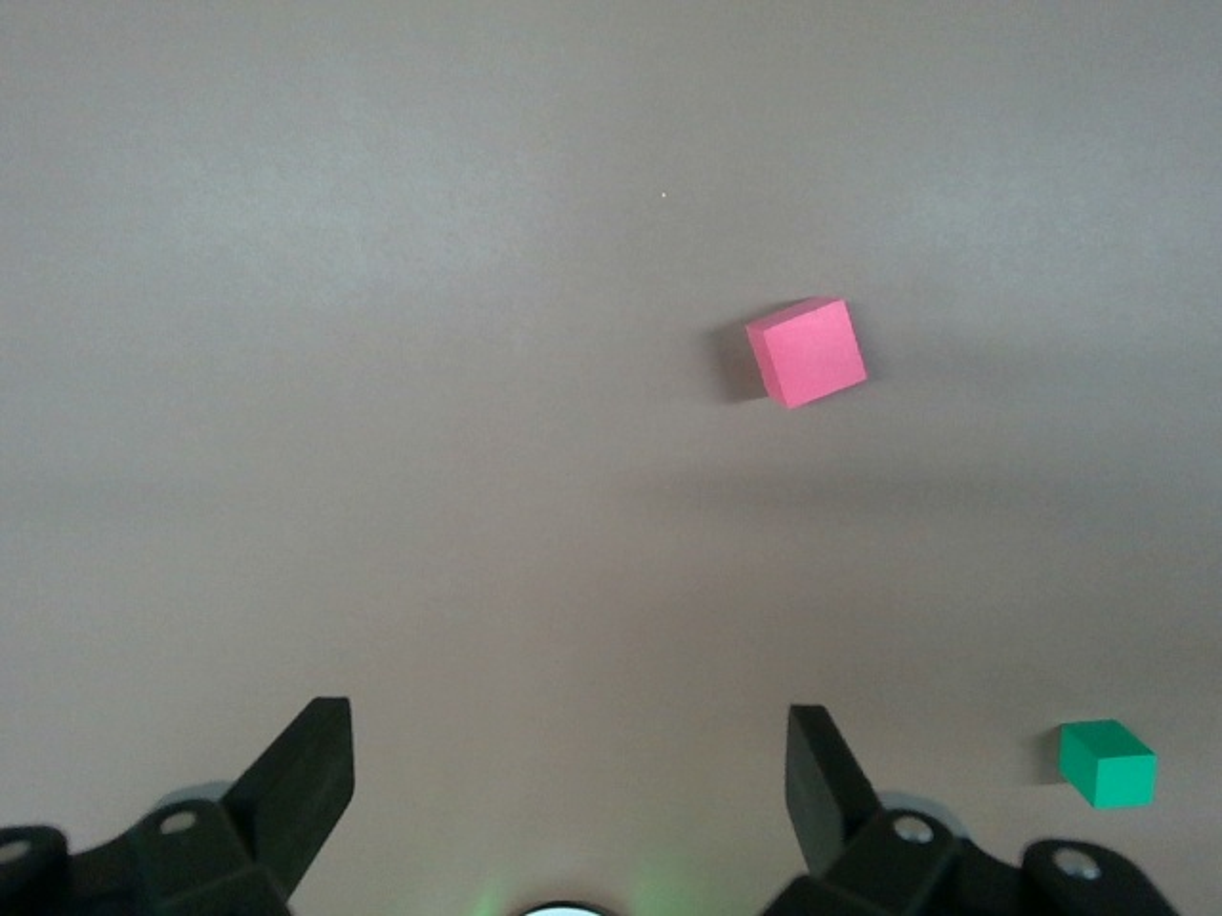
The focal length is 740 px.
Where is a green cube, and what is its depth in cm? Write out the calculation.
Pixel: (1110, 764)
Endpoints: (1108, 720), (1108, 808)
Size in pixels = 808 − 720 = 88 px
Actual size ≈ 7.3 cm
Depth = focal length × actual size / size in pixels = 740 × 7.3 / 88 = 61.4 cm
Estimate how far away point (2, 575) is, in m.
0.60
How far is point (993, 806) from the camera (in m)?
0.68
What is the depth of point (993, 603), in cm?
62.4
